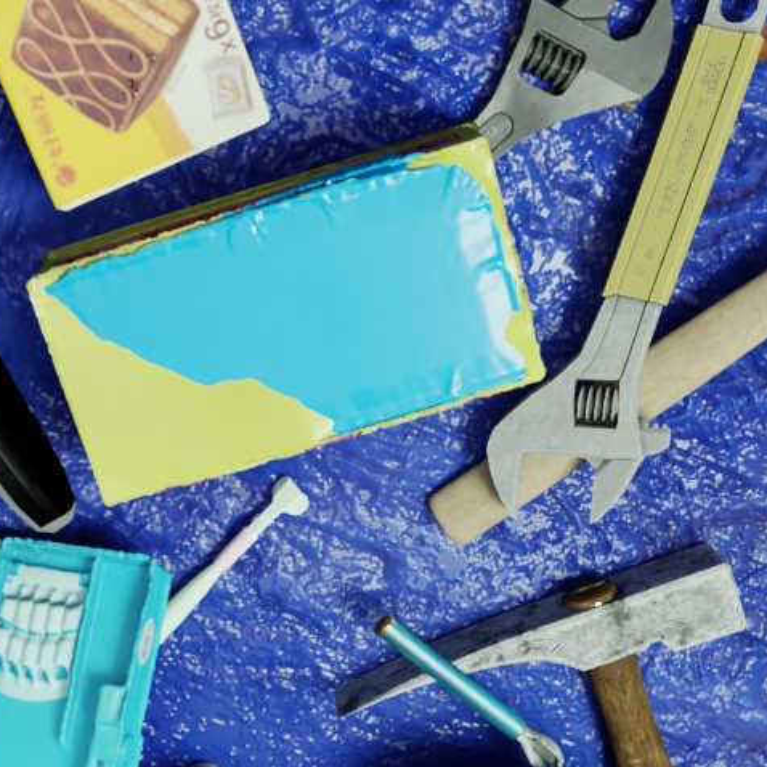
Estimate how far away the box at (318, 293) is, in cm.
70.1
